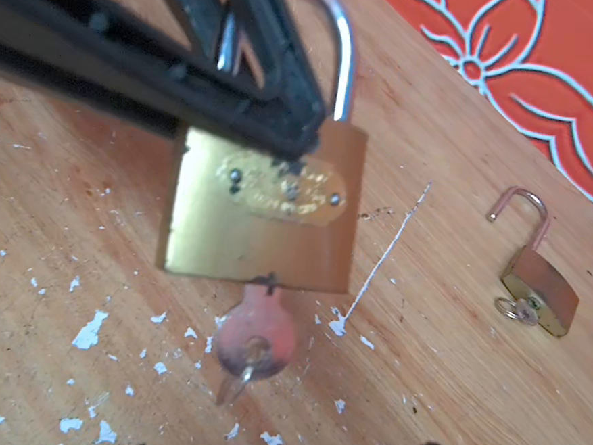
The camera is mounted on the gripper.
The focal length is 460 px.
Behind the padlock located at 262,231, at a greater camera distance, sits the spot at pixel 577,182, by 43 cm.
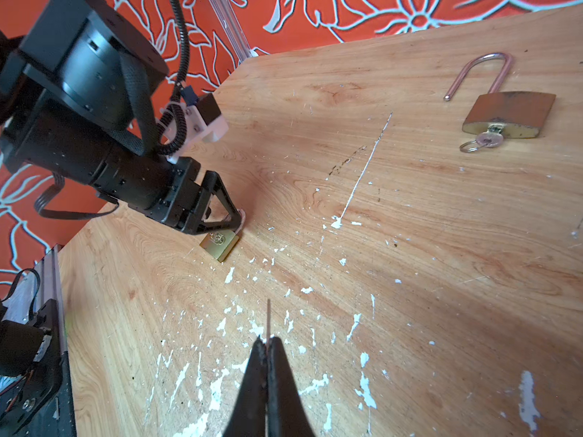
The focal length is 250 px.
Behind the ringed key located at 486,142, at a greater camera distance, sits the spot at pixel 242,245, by 6 cm.
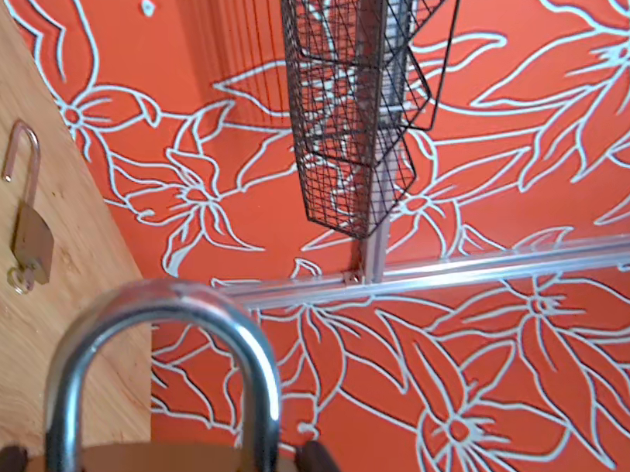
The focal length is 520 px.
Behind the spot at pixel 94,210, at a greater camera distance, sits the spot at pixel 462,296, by 37 cm.
